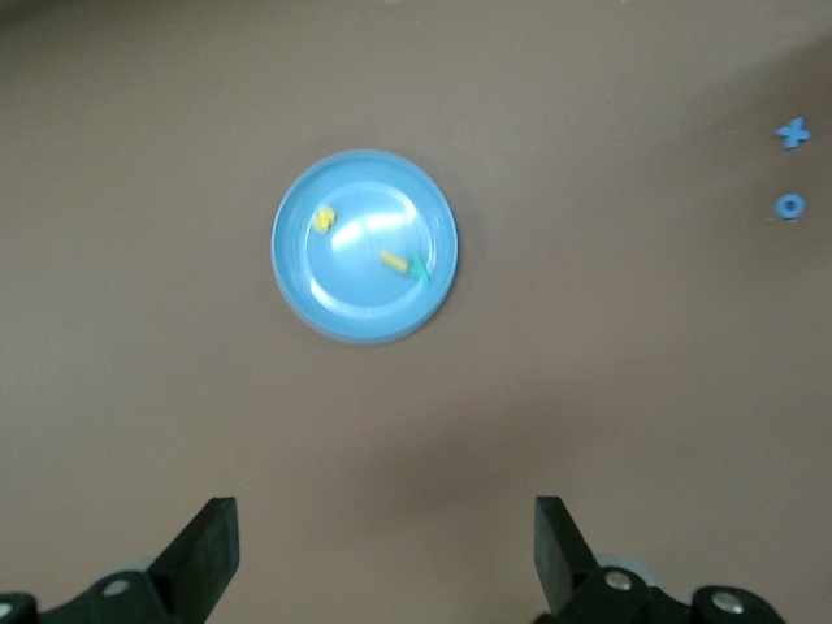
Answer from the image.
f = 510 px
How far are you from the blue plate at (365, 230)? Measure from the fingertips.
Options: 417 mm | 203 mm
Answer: 417 mm
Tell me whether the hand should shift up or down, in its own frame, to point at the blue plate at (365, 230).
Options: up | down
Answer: up
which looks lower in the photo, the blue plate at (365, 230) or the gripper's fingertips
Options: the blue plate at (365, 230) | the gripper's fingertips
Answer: the gripper's fingertips
